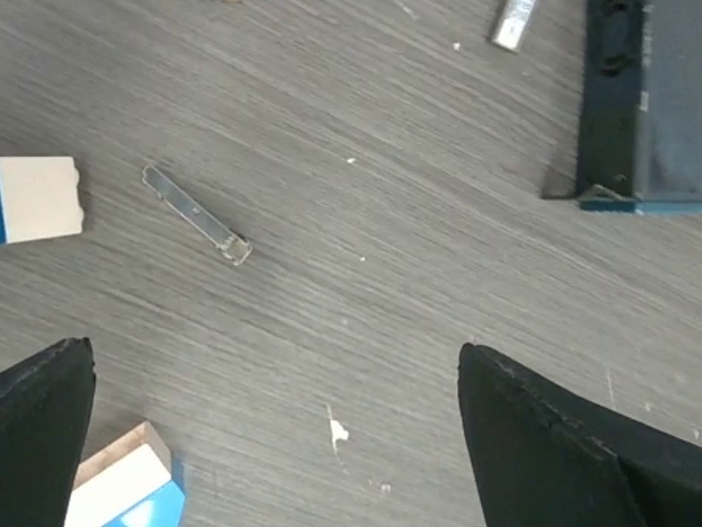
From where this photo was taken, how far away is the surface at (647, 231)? 35.4 cm
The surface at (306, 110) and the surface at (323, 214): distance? 4.7 cm
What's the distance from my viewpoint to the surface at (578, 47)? 33.4 cm
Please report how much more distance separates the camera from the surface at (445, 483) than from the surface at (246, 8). 4.6 cm
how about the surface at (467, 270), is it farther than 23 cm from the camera Yes
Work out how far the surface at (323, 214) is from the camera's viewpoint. 31.0 cm
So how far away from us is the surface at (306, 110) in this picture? 30.3 cm
